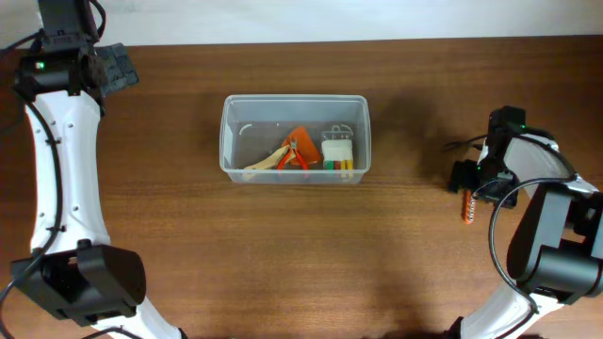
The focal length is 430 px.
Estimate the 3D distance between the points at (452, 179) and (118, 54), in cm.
66.5
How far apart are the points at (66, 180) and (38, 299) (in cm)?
12.7
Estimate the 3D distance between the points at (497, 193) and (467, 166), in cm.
7.6
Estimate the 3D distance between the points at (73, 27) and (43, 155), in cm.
17.6
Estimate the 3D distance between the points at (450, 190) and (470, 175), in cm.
4.9
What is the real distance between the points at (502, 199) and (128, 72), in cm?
71.6
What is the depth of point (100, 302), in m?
0.478
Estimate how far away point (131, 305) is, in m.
0.491
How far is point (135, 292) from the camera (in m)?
0.490
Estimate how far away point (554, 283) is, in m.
0.499
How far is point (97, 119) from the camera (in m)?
0.513
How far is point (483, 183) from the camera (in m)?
0.815
